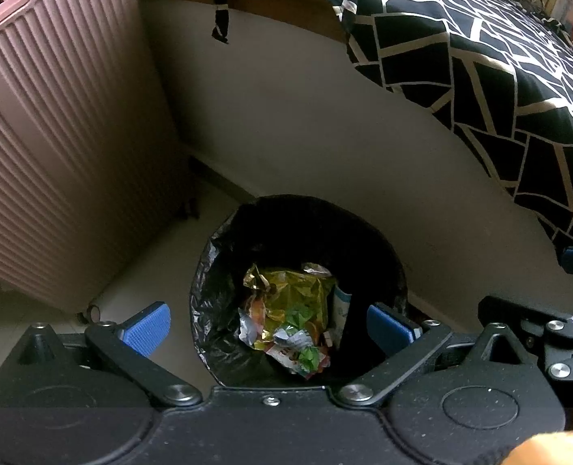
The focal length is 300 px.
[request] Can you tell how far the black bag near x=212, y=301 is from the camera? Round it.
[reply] Around 38 centimeters
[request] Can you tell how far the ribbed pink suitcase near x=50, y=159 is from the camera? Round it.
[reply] Around 35 centimeters
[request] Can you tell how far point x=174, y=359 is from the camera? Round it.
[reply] Around 66 centimeters
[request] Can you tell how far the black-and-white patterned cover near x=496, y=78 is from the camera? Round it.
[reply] Around 20 centimeters
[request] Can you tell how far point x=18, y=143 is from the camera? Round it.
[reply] Around 29 centimeters
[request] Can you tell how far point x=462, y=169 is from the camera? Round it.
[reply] Around 33 centimeters
